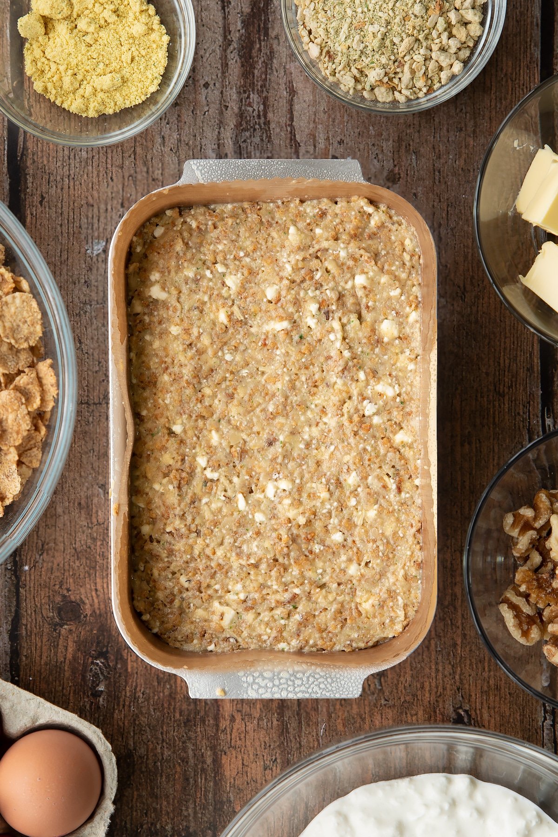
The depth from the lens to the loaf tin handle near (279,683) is 17.7 inches.
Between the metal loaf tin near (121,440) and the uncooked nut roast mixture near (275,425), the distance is 2.7 inches.
